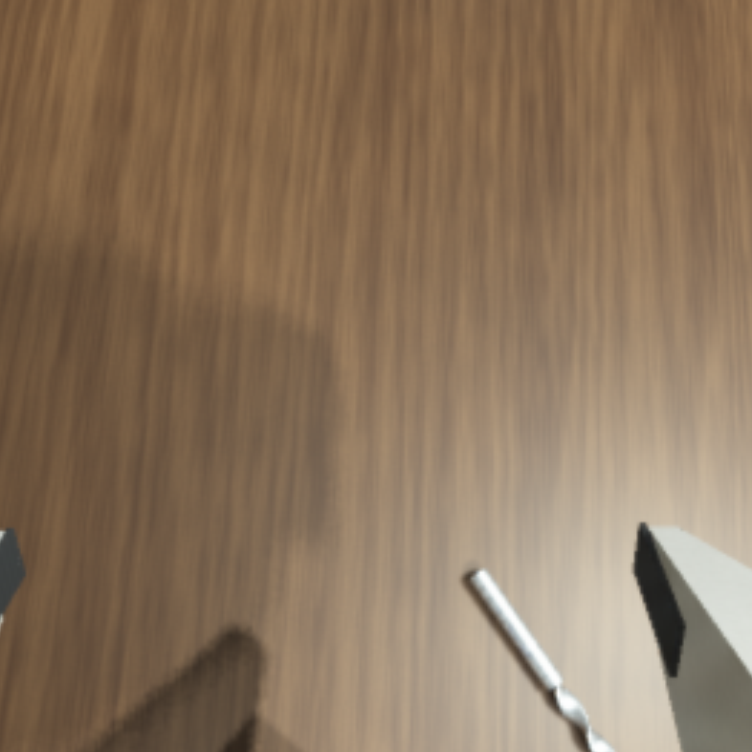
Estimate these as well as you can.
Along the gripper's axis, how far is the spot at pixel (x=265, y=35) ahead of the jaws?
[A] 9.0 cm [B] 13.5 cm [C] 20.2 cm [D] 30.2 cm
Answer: B
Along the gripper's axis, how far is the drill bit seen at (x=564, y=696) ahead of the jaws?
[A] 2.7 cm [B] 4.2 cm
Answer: B
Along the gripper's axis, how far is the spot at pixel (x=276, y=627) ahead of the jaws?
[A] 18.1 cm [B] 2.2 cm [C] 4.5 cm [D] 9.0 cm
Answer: C
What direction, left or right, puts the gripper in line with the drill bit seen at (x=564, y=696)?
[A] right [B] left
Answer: A
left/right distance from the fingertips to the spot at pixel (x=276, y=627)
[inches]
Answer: 0.6 in left
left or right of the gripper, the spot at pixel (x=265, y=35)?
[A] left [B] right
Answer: A
